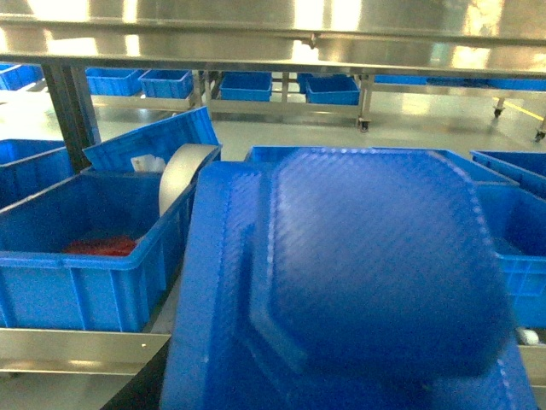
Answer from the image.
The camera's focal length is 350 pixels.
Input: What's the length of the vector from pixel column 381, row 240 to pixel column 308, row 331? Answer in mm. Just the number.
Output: 23
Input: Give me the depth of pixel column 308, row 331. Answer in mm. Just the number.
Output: 61
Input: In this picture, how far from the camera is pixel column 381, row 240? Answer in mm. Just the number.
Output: 69
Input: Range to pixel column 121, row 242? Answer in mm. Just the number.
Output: 899
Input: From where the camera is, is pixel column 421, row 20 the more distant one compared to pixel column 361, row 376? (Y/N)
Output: Y
